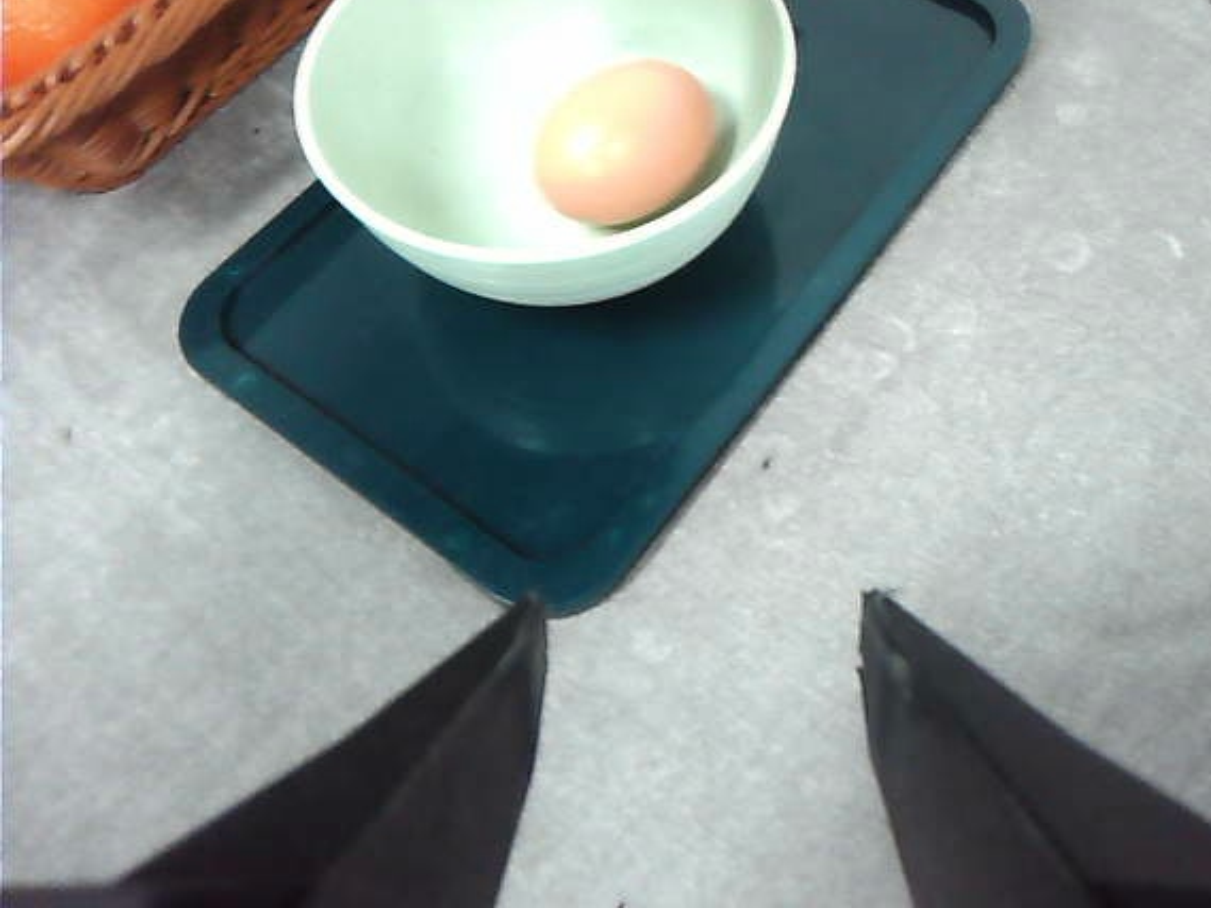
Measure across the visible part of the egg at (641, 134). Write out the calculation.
True span ≈ 5.8 cm
Opposite edges: (539, 186), (712, 99)
Span in pixels = √((712 − 539)² + (186 − 99)²) = 194 px
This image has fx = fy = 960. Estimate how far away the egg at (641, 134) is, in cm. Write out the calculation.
Distance from the camera = focal length × true span / span in pixels = 960 × 5.8 / 194 = 28.7 cm
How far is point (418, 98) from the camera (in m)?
0.293
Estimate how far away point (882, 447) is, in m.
0.272
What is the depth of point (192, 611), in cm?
25.9
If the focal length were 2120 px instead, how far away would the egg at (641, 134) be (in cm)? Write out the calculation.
Distance from the camera = focal length × true span / span in pixels = 2120 × 5.8 / 194 = 63.4 cm
